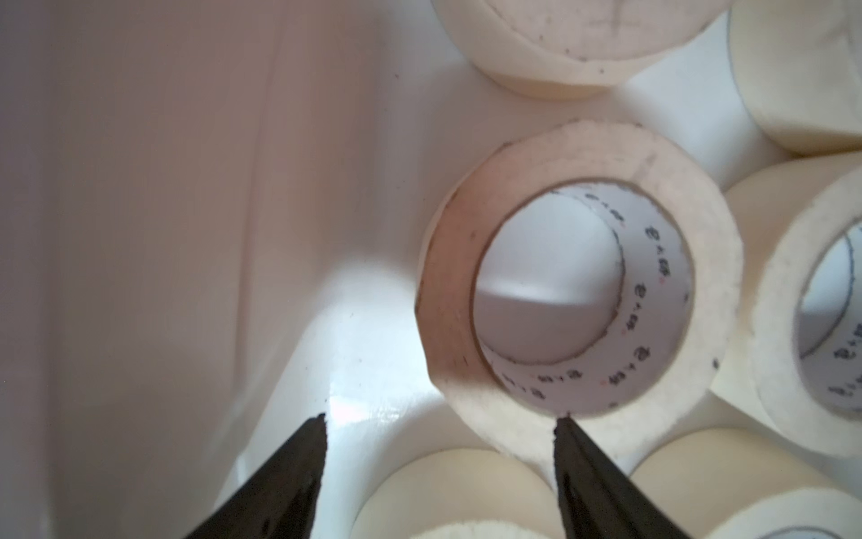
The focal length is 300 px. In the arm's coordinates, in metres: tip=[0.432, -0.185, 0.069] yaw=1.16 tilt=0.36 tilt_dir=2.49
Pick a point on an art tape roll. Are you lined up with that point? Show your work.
Art tape roll: pixel (788, 377)
Where the gripper would land: (426, 362)
Gap right in the picture ~ 0.136 m
Gap up in the picture ~ 0.007 m (measured in the arm's xy plane; from this camera angle, the point appears below the landing spot)
Picture right, in the arm's axes = (cos(yaw), sin(yaw)) = (cos(1.16), sin(1.16)) = (0.399, 0.917)
Picture up, in the arm's axes = (-sin(yaw), cos(yaw)) = (-0.917, 0.399)
Move = gap right * picture right + gap up * picture up = 0.136 * (0.399, 0.917) + 0.007 * (-0.917, 0.399) = (0.048, 0.128) m
Goal = tip + move = (0.432, -0.185) + (0.048, 0.128) = (0.480, -0.057) m
Length of the move = sqrt(0.048**2 + 0.128**2) = 0.137 m
Lined up (within 0.02 m)? 0.137 >= 0.02, so no
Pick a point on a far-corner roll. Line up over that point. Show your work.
Far-corner roll: pixel (635, 380)
Where the gripper would land: (426, 362)
Gap right in the picture ~ 0.078 m
Gap up in the picture ~ 0.006 m (measured in the arm's xy plane; from this camera angle, the point appears below the landing spot)
Picture right, in the arm's axes = (cos(yaw), sin(yaw)) = (cos(1.16), sin(1.16)) = (0.399, 0.917)
Picture up, in the arm's axes = (-sin(yaw), cos(yaw)) = (-0.917, 0.399)
Move = gap right * picture right + gap up * picture up = 0.078 * (0.399, 0.917) + 0.006 * (-0.917, 0.399) = (0.026, 0.074) m
Goal = tip + move = (0.432, -0.185) + (0.026, 0.074) = (0.458, -0.111) m
Length of the move = sqrt(0.026**2 + 0.074**2) = 0.078 m
Already lined up (within 0.02 m)? 0.078 >= 0.02, so no
